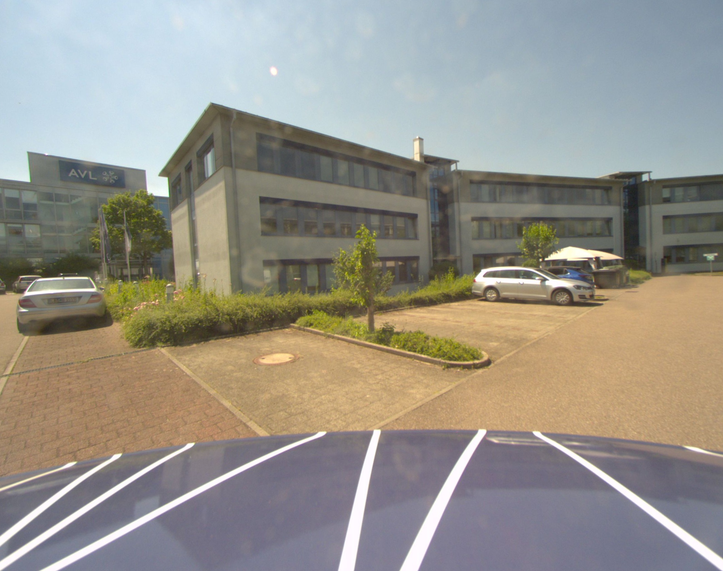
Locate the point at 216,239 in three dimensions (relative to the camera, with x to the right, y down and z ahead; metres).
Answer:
(-7.32, -2.35, 16.13)

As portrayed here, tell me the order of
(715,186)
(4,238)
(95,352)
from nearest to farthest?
(95,352), (715,186), (4,238)

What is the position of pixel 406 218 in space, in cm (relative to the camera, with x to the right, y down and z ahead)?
(340, -500, 2281)

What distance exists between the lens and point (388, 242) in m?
21.8

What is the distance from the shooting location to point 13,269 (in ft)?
103

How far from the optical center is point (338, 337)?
6816 mm

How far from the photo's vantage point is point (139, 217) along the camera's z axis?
3418 centimetres

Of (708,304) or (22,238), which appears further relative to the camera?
(22,238)

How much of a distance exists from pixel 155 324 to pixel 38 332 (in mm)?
5991

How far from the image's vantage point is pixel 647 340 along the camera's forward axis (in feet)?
20.7

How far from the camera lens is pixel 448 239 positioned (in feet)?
87.0

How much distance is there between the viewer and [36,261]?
35.4m

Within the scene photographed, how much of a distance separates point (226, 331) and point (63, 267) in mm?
38308

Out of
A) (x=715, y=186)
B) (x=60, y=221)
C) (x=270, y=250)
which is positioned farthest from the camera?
(x=60, y=221)

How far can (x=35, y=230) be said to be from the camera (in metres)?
35.3

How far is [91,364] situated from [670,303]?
1731 cm

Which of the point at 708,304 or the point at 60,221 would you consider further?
the point at 60,221

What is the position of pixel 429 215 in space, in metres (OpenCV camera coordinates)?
(5.40, -5.53, 24.08)

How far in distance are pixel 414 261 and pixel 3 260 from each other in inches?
1540

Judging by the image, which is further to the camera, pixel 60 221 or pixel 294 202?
pixel 60 221

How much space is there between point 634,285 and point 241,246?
24.1m

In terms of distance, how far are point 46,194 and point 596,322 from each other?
5261cm

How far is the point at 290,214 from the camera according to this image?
56.0ft
